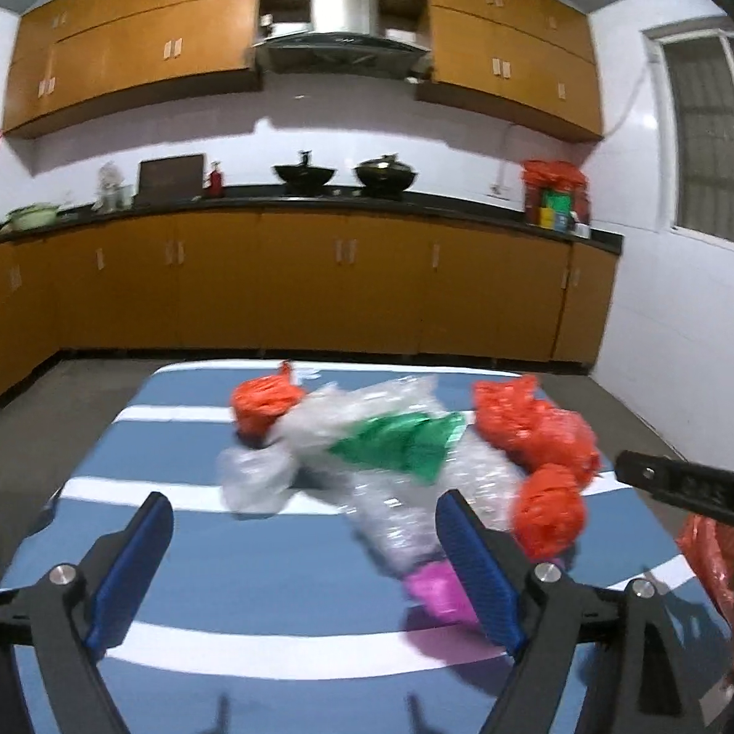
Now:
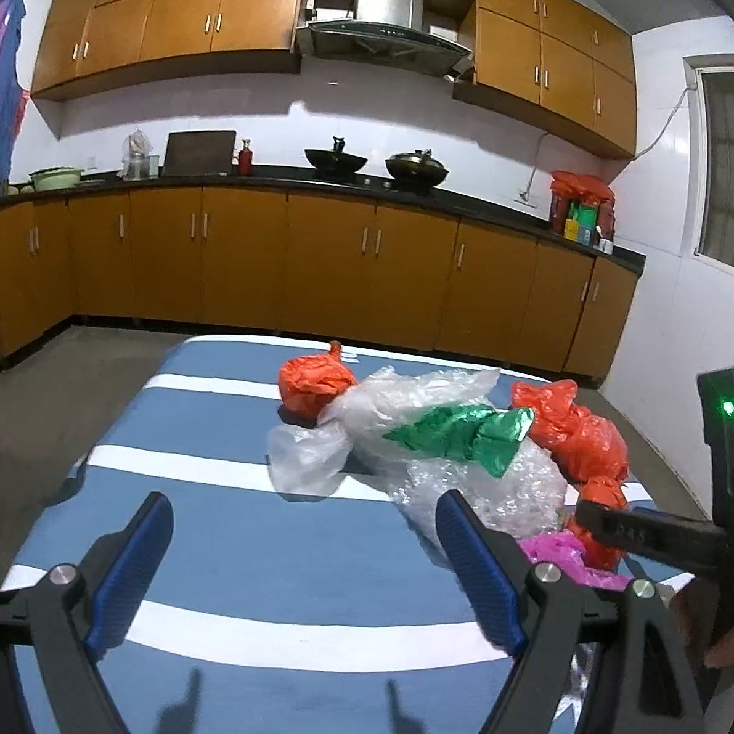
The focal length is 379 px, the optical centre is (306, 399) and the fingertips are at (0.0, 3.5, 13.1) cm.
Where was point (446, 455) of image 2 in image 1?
[382, 466]
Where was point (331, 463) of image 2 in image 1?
[277, 481]
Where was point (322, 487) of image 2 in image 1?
[271, 504]
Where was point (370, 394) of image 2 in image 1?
[309, 412]
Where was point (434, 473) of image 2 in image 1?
[373, 484]
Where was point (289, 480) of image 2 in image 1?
[239, 500]
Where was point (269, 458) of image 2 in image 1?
[219, 480]
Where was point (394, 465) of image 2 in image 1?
[339, 479]
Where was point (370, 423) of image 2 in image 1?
[309, 440]
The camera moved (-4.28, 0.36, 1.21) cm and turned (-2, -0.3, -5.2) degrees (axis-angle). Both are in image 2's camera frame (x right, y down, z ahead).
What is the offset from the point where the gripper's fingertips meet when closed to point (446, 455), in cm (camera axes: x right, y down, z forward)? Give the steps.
Match in image 1: (382, 466)
Lens distortion: too large to triangulate
Estimated depth ≈ 24.0 cm
Right of the camera ≈ 9.4 cm
Down from the camera ≈ 3.8 cm
From the fingertips = (right, down, depth) - fingertips = (9.4, 3.8, 24.0) - (0.0, 3.5, 13.1) = (9.4, 0.3, 10.9) cm
Between the fingers? no
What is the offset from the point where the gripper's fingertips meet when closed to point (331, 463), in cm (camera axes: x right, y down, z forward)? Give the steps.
Match in image 1: (277, 481)
Lens distortion: small
With the camera's turn undone = (277, 481) rotated by (2, 0.3, 5.2) degrees = (273, 464)
Shift in x = 273 - 331 = -58 px
Pixels from centre = 273 - 306 = -33 px
Depth = (focal length * move right - pixels from centre * move ahead) / shift = (379 * (-4.28) - (-33) * 1.21) / (-58) = (-1622.12 - (-39.93)) / (-58) = -1582.19 / (-58) = 27.3 cm
Right of the camera = (x - centre x) * depth / focal length = (331 - 306) * 27.3 / 379 = 1.8 cm
Down from the camera = (y - centre y) * depth / focal length = (463 - 399) * 27.3 / 379 = 4.6 cm
From the fingertips = (right, down, depth) - fingertips = (1.8, 4.6, 27.3) - (0.0, 3.5, 13.1) = (1.8, 1.1, 14.2) cm
Between the fingers? no
